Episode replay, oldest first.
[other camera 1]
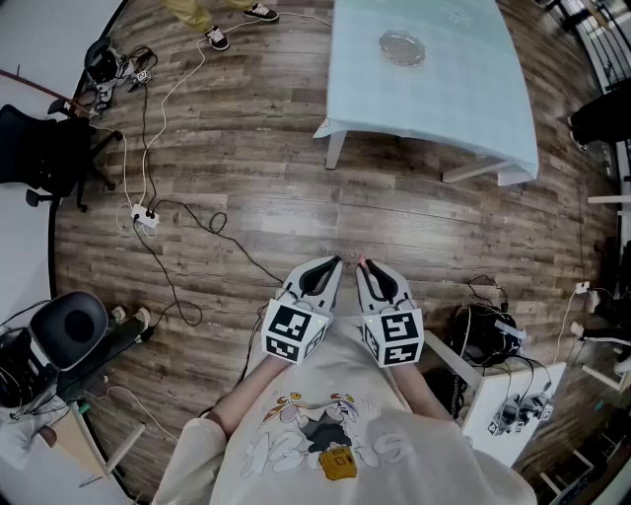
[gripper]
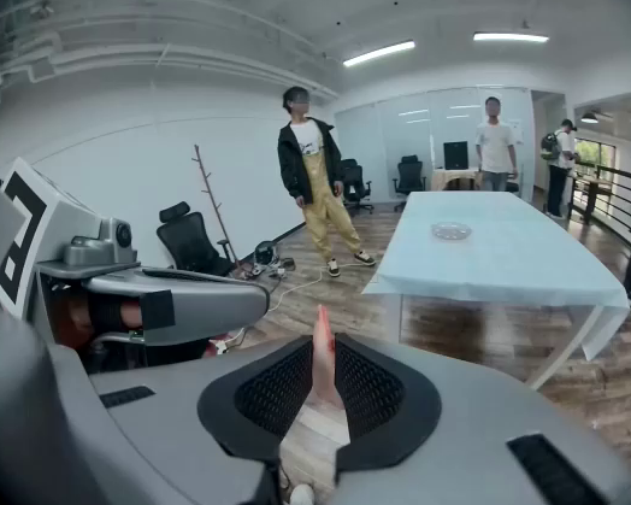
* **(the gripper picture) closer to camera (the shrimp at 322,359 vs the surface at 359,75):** shrimp at 322,359
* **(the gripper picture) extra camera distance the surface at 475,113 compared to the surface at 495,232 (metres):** 1.65
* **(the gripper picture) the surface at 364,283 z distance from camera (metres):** 1.61
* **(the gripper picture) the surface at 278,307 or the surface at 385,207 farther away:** surface at 385,207
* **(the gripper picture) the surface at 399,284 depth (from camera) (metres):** 0.46
